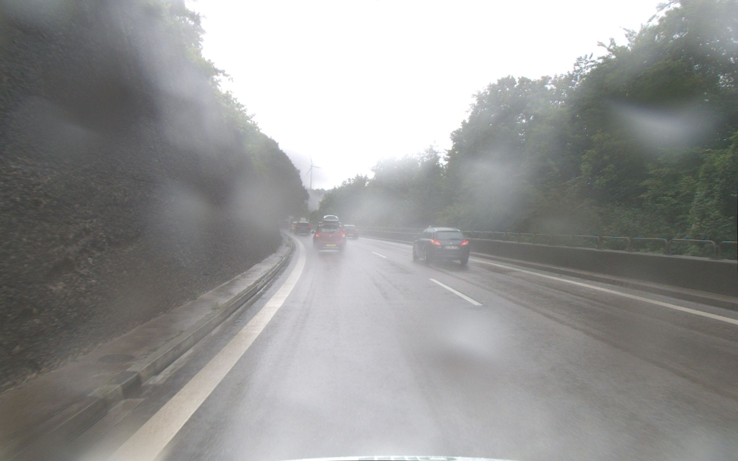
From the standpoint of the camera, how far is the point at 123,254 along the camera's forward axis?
812cm

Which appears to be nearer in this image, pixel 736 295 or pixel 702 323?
pixel 702 323

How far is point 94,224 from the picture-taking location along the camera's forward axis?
7549 mm

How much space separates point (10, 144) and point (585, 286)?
46.1ft

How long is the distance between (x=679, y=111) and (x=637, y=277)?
80.5 feet

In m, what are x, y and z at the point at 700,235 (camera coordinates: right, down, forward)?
(13.15, 0.33, 25.03)

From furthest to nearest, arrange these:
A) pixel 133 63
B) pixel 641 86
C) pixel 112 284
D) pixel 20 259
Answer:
pixel 641 86 → pixel 133 63 → pixel 112 284 → pixel 20 259

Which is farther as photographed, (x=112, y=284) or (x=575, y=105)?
(x=575, y=105)

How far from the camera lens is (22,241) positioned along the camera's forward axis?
19.2ft

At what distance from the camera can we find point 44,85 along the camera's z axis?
7148 mm

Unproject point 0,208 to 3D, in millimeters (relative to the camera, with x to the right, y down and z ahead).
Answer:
(-3385, -155, 5610)

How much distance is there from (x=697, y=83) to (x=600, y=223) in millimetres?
8948

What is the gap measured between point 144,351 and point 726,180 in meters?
25.0

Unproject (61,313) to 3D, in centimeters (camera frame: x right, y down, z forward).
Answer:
(-307, 81, 608)

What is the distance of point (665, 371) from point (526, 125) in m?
56.9

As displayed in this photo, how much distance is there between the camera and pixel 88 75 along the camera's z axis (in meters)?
8.83

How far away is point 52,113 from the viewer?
23.5ft

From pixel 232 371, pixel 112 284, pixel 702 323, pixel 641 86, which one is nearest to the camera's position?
pixel 232 371

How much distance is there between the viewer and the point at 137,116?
414 inches

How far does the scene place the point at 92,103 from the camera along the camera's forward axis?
337 inches

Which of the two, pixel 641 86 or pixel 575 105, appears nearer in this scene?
pixel 641 86

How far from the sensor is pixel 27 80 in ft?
21.9

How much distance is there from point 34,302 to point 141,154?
15.4 feet
